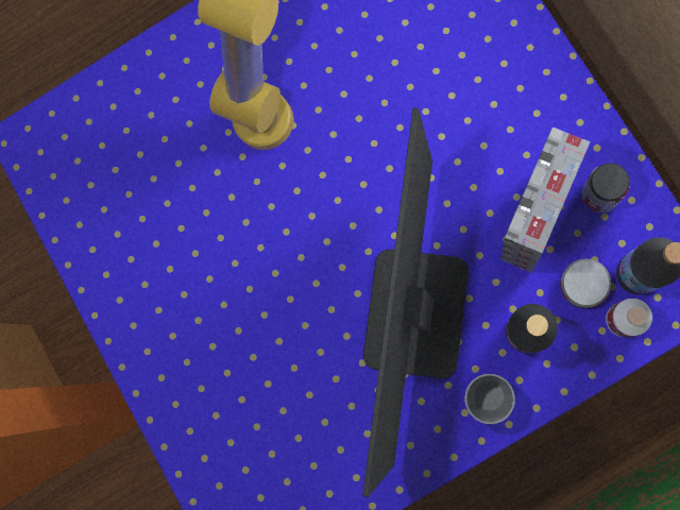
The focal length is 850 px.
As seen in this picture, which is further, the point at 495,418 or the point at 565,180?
the point at 495,418

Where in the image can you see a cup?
(490,398)

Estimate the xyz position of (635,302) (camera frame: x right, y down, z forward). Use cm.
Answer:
(48.5, 7.8, 136.7)

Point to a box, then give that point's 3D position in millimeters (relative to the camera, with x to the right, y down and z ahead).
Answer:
(543, 199), at (299, -82, 1234)

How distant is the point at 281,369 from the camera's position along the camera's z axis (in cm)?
156.0

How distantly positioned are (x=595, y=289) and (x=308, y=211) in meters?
0.538

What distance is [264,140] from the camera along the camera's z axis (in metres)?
1.581

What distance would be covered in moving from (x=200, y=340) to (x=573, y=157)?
0.764m

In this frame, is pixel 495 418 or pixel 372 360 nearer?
pixel 495 418

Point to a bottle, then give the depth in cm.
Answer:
(651, 266), 125.6 cm

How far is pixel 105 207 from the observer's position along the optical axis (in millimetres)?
1655

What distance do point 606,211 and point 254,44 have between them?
67.6cm

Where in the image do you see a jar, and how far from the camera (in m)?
[606,187], 1.388 m

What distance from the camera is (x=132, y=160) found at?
1.657 m

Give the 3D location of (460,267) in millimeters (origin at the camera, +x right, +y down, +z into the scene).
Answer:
(217, 22, 1517)

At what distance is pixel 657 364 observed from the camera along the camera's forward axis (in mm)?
2023

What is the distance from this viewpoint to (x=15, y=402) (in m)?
1.596

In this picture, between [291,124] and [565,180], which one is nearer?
[565,180]

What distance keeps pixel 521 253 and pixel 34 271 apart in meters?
1.491

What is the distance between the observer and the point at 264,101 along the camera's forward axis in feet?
4.730

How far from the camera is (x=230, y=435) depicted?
5.123 feet
